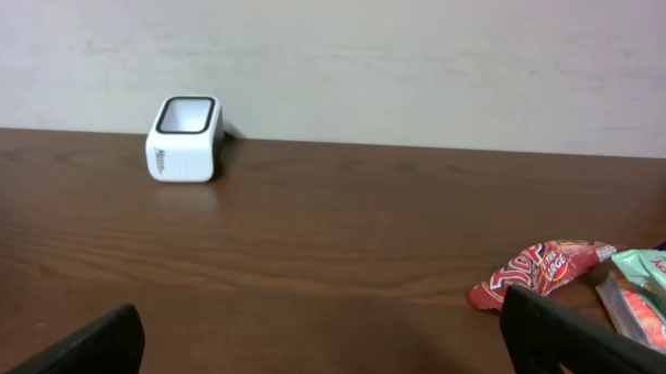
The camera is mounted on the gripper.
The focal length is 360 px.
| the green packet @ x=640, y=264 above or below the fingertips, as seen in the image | above |
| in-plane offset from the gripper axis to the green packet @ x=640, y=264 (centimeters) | 25.5 to the right / 9.1 down |
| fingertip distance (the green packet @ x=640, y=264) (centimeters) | 31.3 |
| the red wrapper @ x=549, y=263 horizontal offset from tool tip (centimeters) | 21.7 to the right |
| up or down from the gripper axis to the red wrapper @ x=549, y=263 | down |
